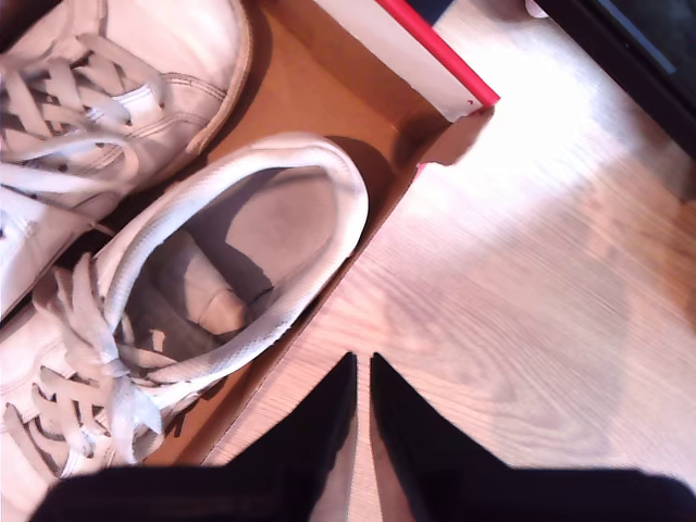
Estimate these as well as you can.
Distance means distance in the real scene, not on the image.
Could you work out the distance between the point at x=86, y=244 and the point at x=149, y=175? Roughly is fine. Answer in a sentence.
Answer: The distance from the point at x=86, y=244 to the point at x=149, y=175 is 5 cm.
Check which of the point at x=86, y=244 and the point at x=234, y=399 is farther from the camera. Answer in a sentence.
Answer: Comparing the point at x=86, y=244 with the point at x=234, y=399, the object at greater depth is the point at x=234, y=399.
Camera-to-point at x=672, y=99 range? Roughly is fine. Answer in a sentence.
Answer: The estimated depth of the point at x=672, y=99 from the camera is 21 cm.
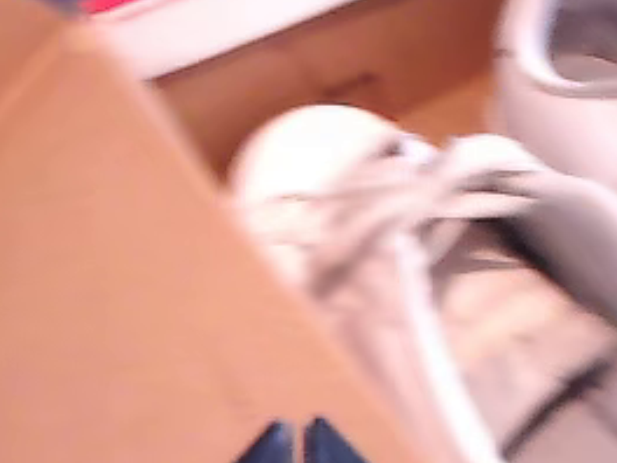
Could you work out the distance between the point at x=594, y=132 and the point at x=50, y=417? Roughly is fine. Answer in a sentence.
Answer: The distance from the point at x=594, y=132 to the point at x=50, y=417 is 19 cm.
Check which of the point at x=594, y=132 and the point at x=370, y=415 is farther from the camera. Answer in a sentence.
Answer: Comparing the point at x=594, y=132 with the point at x=370, y=415, the object at greater depth is the point at x=594, y=132.
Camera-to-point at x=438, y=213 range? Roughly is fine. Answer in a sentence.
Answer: The estimated depth of the point at x=438, y=213 from the camera is 31 cm.
